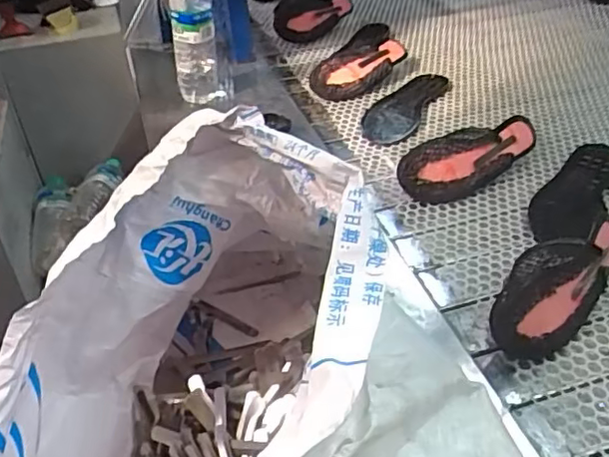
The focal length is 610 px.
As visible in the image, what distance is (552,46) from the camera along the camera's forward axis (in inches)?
46.08

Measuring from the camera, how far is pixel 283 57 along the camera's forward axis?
3.949 feet

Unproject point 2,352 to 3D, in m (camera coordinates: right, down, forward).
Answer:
(-0.201, 0.083, 0.405)

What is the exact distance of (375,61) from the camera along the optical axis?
104.6cm

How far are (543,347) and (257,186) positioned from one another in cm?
31.5

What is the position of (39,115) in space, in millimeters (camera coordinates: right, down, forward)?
(-465, -199, 1067)

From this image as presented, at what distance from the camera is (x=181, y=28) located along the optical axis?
36.30 inches

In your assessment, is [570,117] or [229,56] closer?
[570,117]

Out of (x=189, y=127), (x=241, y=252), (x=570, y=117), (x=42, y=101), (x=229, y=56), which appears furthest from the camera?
(x=229, y=56)

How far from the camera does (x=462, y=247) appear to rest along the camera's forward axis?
718mm

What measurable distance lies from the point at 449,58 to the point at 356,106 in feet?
0.84

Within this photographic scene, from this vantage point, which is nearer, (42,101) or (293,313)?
(293,313)

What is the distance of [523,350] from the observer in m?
0.58

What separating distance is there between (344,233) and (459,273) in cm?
36.0

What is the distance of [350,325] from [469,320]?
0.34 meters

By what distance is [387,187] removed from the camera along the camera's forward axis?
2.721 ft

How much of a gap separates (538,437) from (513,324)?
9.9 centimetres

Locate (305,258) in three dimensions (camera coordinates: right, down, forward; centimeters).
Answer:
(0.2, 3.3, 65.4)

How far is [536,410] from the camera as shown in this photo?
1.788 feet

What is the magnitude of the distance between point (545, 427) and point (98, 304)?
0.39 metres

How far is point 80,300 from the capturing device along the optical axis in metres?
0.47

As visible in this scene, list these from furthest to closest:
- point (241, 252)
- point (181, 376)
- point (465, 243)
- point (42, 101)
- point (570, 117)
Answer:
point (42, 101) → point (570, 117) → point (465, 243) → point (241, 252) → point (181, 376)

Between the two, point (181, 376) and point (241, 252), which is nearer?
point (181, 376)
